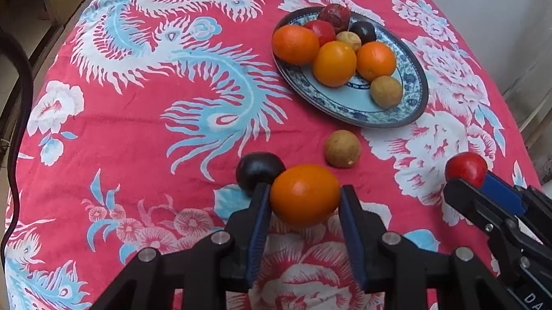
the tan fruit seen at (343, 149) breadth:
1 in
farther one between the tan fruit seen at (343, 149) and the red apple seen at (336, 14):
the red apple
